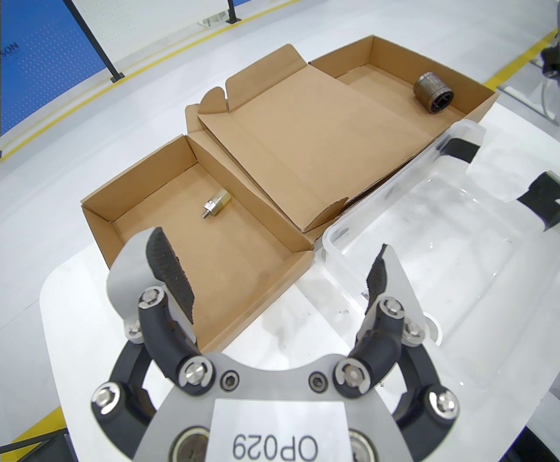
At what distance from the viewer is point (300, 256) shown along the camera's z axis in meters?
0.262

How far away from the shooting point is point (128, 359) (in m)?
0.073

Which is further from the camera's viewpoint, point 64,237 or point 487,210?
point 64,237

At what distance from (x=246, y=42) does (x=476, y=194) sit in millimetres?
2591

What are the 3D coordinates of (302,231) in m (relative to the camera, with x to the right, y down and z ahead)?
(0.039, -0.004, 0.261)

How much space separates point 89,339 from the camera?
30.2 centimetres

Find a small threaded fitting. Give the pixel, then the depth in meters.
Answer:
(216,202), 0.353 meters

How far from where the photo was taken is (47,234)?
1.284 meters

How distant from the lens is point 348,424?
1.93 inches

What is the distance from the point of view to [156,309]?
0.074m

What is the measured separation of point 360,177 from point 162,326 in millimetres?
316

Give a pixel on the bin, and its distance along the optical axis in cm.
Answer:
(438, 226), 31.8 cm

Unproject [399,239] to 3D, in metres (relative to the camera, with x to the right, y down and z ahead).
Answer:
(0.196, 0.008, 0.315)

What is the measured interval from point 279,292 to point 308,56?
2.265m

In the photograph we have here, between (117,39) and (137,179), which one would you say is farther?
(117,39)

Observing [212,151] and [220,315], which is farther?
[212,151]

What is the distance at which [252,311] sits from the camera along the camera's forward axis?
232 millimetres

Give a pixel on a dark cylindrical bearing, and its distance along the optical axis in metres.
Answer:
[432,92], 0.399 metres

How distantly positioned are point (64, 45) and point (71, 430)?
2.858 metres

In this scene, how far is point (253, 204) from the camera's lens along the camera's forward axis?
0.327 metres
